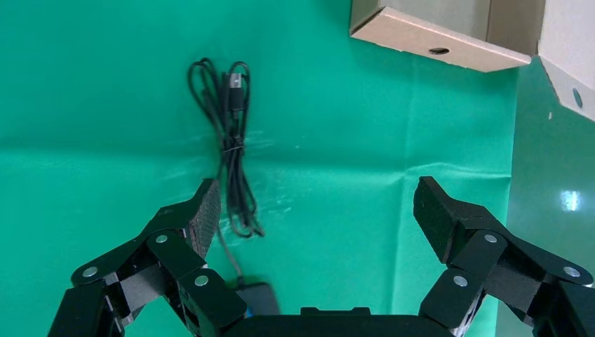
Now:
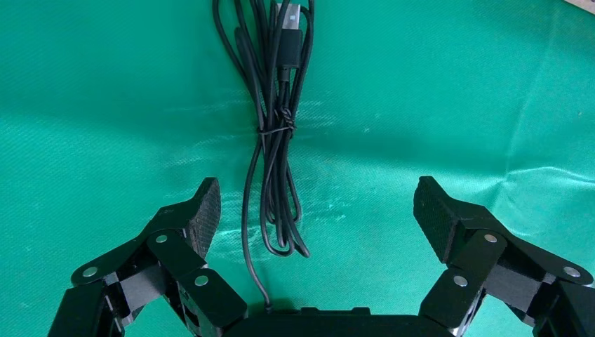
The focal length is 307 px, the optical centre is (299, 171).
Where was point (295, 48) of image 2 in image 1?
[239, 99]
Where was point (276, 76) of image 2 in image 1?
[229, 116]
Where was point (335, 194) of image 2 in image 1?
[281, 193]
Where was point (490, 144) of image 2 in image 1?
[389, 150]
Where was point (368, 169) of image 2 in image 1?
[302, 173]
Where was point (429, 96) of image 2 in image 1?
[337, 121]
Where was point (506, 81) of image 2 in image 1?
[391, 106]
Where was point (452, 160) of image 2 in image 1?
[364, 163]
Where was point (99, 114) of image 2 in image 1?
[118, 148]
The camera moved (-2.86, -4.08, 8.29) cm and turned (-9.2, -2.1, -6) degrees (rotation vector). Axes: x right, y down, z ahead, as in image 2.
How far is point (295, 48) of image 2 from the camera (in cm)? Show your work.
In image 1: (239, 99)
Lens distortion: small
With the camera's turn undone = (239, 99) rotated by (9.2, 2.1, 6) degrees = (259, 39)
Parallax in x = 259 - 295 = -36 px
Pixels from centre = 259 - 299 = -40 px
Depth = (focal length × move right - pixels from centre × move ahead) / parallax = (307 × (-2.86) - (-40) × 8.29) / (-36) = (-878.02 - (-331.6)) / (-36) = -546.42 / (-36) = 15.2 cm
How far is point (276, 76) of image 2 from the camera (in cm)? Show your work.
In image 1: (229, 116)
Lens distortion: small
With the camera's turn undone = (229, 116) rotated by (9.2, 2.1, 6) degrees = (247, 57)
Parallax in x = 247 - 276 = -29 px
Pixels from centre = 247 - 299 = -52 px
Depth = (focal length × move right - pixels from centre × move ahead) / parallax = (307 × (-2.86) - (-52) × 8.29) / (-29) = (-878.02 - (-431.08)) / (-29) = -446.94 / (-29) = 15.4 cm
